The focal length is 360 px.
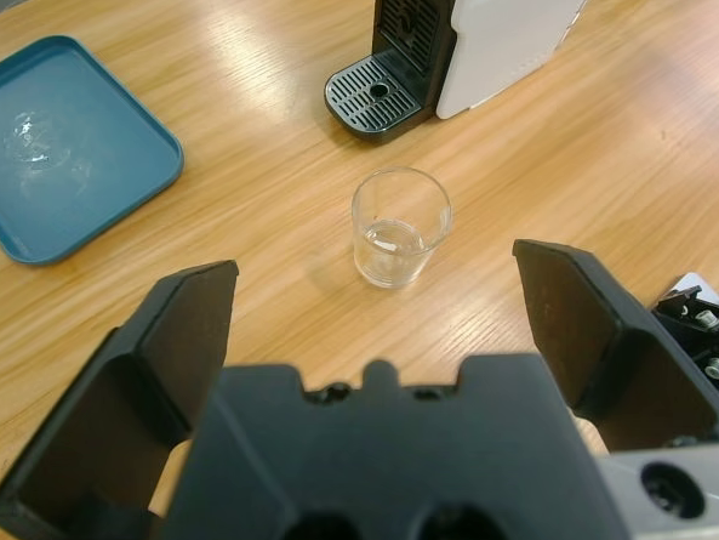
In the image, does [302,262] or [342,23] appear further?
[342,23]

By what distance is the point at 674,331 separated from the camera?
297 mm

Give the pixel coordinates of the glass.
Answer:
(401, 225)

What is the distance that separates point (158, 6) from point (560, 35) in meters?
0.46

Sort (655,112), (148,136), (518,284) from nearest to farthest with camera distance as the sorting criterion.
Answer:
1. (518,284)
2. (148,136)
3. (655,112)

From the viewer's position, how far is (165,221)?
0.33m

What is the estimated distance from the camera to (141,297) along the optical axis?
0.31 m

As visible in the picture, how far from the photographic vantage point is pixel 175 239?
32.8cm

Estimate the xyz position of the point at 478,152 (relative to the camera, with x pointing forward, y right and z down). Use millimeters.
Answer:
(381, 125, -123)

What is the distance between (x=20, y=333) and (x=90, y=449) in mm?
322

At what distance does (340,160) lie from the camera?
1.207 ft

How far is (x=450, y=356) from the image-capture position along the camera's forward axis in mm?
303

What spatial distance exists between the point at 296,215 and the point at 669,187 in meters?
0.40

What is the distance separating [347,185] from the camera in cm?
35.9

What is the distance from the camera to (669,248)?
0.35 meters

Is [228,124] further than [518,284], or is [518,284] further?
[228,124]

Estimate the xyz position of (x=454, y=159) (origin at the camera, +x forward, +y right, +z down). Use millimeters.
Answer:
(376, 98, -114)

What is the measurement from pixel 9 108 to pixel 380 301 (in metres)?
0.42
